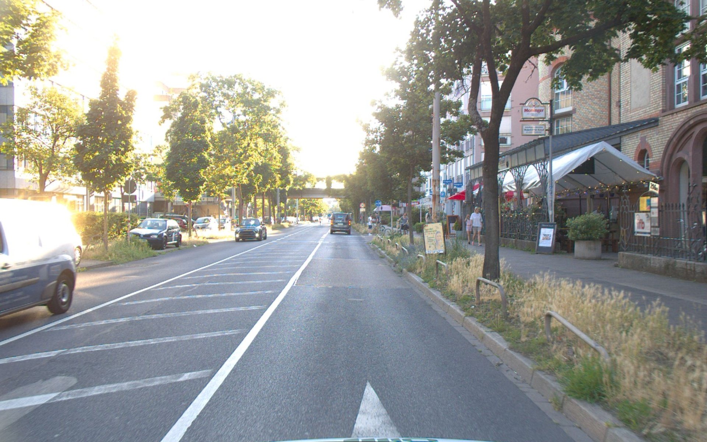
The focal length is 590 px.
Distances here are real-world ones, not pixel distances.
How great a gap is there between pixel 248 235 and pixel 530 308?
3188 centimetres

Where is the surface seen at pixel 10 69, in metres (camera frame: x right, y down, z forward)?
(-8.25, -3.34, 14.06)

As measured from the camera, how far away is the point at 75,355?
21.2 ft

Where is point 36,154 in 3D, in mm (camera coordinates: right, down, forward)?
(-22439, -4183, 41282)

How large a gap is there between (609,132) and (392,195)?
12.3m

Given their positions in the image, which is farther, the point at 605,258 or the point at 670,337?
the point at 605,258

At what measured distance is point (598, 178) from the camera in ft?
78.6

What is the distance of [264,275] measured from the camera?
15.6 m

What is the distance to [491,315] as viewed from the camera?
28.0 ft

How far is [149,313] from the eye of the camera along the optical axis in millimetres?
9341

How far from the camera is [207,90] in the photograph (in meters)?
50.6

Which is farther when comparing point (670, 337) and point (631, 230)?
point (631, 230)

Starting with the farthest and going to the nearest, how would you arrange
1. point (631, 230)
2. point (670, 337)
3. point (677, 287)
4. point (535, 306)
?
point (631, 230) > point (677, 287) > point (535, 306) > point (670, 337)

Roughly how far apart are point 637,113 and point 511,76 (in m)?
12.7

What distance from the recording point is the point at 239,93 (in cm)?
5757

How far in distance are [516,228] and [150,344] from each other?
1886cm

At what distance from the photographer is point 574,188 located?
2731 cm

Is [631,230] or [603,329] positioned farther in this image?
[631,230]

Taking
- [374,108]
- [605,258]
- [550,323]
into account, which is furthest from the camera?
[374,108]

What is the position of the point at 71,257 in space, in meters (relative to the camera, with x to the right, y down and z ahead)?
(-4.75, 0.63, 9.83)

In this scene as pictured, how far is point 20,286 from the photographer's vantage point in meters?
8.23

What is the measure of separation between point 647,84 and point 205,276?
16373 mm

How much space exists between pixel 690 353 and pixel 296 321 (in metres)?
5.26
